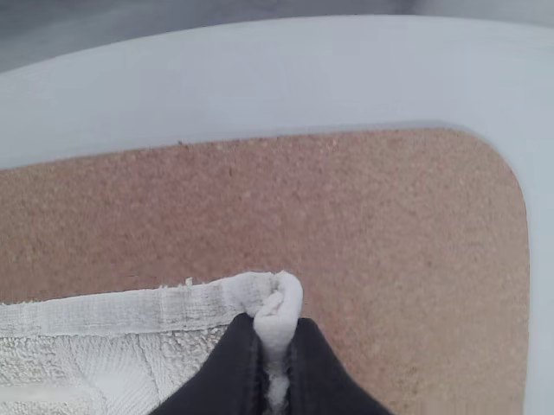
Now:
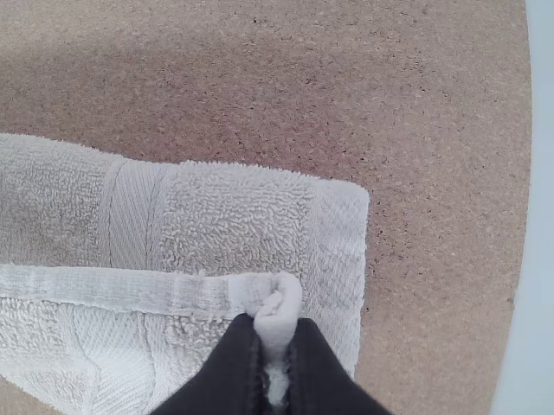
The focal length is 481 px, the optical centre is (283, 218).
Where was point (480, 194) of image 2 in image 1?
out of view
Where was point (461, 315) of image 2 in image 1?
out of view
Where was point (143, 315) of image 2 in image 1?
moved
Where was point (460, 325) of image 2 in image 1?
out of view
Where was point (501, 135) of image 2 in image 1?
out of view
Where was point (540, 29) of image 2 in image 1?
[540, 338]
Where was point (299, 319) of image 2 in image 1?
on the gripper
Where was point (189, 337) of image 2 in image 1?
moved
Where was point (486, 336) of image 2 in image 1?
out of view
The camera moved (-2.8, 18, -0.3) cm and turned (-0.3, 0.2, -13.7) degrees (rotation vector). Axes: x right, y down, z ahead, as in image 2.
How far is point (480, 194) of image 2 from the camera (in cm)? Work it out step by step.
In image 1: out of view, so can't triangulate
Depth by eye ≈ 18.5 cm
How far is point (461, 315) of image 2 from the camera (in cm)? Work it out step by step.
In image 1: out of view, so can't triangulate
Depth by eye ≈ 18.2 cm
